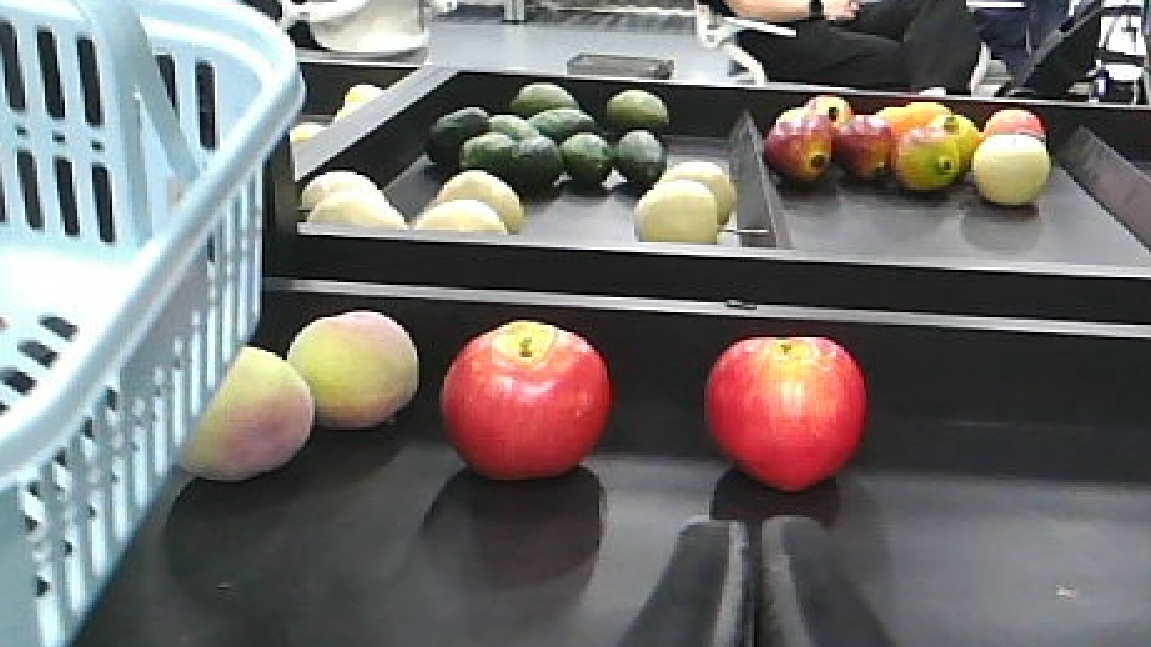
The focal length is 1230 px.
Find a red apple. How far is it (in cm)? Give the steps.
Location: (787, 398)
Endpoints: (707, 414), (865, 414)
Size in pixels = 865 - 707 = 158 px
Real size ≈ 9.4 cm
Distance = focal length × real size / size in pixels = 1230 × 9.4 / 158 = 73.2 cm
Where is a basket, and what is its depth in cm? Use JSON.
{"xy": [93, 161], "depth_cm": 54.4}
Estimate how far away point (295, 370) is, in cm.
75.8
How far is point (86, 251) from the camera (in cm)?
56.9
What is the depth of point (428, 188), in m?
1.305
